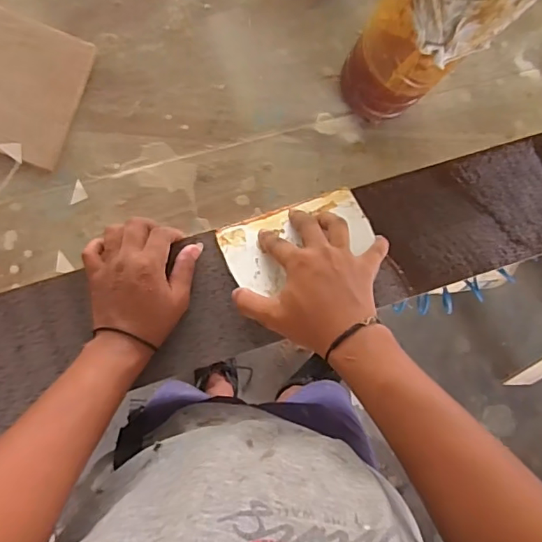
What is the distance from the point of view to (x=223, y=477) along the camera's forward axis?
1.079 ft

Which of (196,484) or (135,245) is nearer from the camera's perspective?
(196,484)

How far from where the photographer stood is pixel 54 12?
0.51m

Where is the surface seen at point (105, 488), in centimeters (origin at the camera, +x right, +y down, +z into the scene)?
(-14.2, 18.7, 43.8)

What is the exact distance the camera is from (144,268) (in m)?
0.46

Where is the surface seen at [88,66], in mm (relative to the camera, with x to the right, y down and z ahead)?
(-185, -207, 516)

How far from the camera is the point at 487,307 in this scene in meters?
1.44

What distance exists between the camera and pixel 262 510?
0.30 m

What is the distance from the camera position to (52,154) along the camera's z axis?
50.9 cm

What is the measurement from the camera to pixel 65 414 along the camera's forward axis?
39.1 centimetres

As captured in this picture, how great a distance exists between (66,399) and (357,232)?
0.30 m

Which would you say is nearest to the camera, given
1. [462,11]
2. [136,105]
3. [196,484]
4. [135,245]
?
[196,484]

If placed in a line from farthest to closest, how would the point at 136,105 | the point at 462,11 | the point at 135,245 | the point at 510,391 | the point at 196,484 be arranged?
the point at 510,391, the point at 136,105, the point at 135,245, the point at 462,11, the point at 196,484

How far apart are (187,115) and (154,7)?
116mm

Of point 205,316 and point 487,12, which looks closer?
point 487,12

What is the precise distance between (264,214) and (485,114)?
0.29 m

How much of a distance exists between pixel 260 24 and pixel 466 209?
0.983ft

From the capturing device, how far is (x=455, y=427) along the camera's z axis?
0.37 m

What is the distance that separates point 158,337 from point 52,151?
0.22 m

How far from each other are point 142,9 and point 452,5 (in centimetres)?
32.5

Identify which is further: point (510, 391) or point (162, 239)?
point (510, 391)

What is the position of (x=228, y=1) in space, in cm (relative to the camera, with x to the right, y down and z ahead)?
(-4.6, -29.1, 54.9)

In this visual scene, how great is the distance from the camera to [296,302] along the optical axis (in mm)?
431
